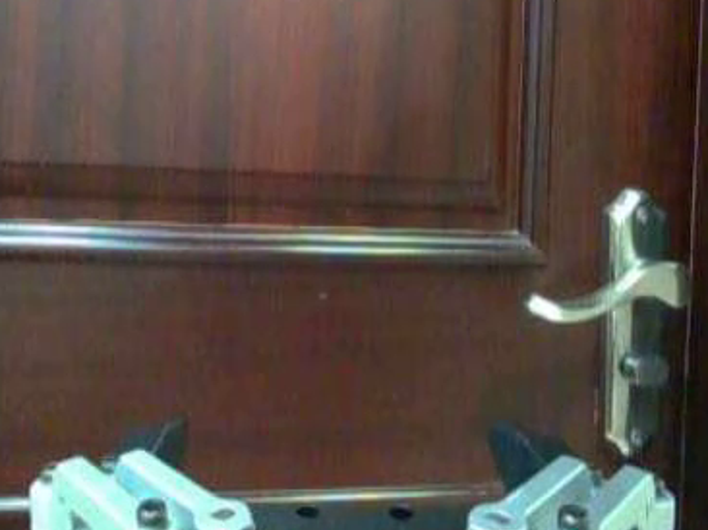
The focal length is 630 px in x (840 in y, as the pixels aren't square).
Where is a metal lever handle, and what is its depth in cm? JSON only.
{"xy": [654, 277], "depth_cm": 43.1}
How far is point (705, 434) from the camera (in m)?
0.459
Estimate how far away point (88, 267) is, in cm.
42.9
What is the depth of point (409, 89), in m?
0.456
